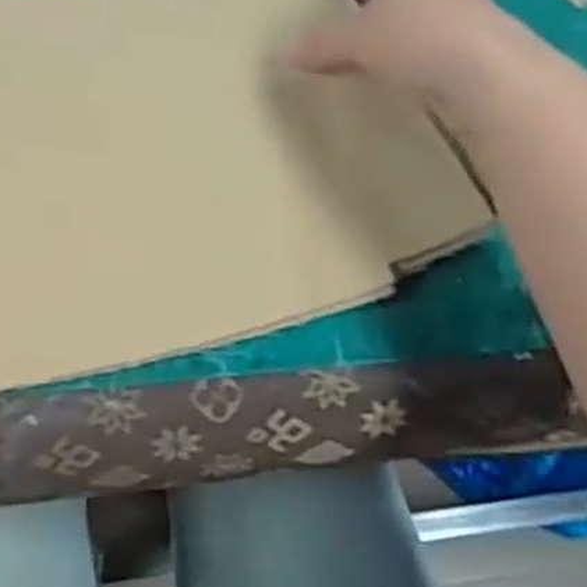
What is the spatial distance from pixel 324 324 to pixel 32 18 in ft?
0.674

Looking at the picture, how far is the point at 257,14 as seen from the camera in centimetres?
47.1

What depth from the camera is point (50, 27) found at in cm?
46.5

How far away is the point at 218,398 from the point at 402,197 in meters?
0.120

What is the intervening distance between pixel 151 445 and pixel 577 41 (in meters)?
0.297

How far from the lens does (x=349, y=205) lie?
44.8 cm

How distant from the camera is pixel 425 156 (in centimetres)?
44.4

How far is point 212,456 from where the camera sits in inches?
17.44

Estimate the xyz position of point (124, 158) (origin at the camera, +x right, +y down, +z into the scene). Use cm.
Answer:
(-8.1, -6.5, 46.1)

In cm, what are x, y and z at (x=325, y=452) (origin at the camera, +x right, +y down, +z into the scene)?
(1.3, 7.0, 45.5)

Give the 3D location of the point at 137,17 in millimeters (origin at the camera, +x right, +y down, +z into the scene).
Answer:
(-77, -137, 472)

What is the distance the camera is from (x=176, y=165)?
18.20 inches

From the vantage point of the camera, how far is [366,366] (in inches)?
17.21

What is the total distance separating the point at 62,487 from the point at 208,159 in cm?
16.4

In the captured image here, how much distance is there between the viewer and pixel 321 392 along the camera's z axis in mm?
433

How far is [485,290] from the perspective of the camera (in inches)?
17.96
